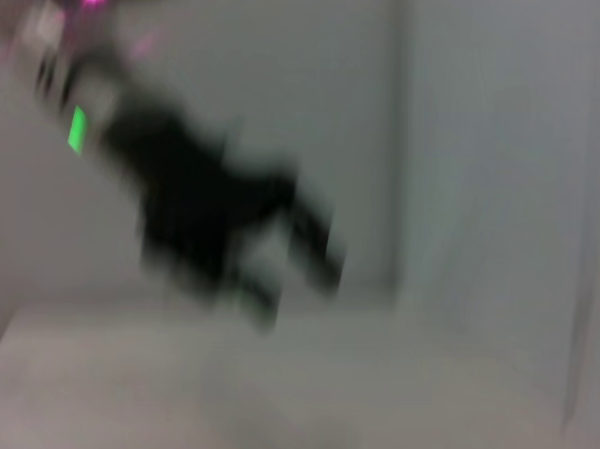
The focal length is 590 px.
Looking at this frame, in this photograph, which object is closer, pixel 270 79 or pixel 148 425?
pixel 148 425

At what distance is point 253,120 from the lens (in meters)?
0.881

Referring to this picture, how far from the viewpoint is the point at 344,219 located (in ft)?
3.143

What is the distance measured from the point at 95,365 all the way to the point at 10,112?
13.54 inches

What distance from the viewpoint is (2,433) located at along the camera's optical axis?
59.2 cm

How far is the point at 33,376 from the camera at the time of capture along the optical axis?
713 millimetres

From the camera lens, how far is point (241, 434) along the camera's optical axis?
604 mm

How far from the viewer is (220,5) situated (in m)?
0.835

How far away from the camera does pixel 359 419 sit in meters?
0.637

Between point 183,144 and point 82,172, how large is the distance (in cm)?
47.0

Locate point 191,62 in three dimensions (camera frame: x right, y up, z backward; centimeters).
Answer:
(-15.1, 22.6, -83.7)

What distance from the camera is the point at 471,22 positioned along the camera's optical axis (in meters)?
0.720

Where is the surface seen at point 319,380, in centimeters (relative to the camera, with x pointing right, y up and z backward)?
(2.3, -19.0, -72.4)

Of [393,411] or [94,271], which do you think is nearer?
[393,411]

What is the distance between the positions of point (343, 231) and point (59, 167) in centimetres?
43.0

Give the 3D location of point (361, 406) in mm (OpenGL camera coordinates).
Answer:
(69, -203, -666)

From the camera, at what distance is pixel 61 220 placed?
83.3 cm

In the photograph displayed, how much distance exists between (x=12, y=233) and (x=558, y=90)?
27.46 inches

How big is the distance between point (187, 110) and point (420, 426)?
0.520 metres

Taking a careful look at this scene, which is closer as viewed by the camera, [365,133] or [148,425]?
[148,425]

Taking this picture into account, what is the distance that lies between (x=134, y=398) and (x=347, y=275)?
0.421 meters
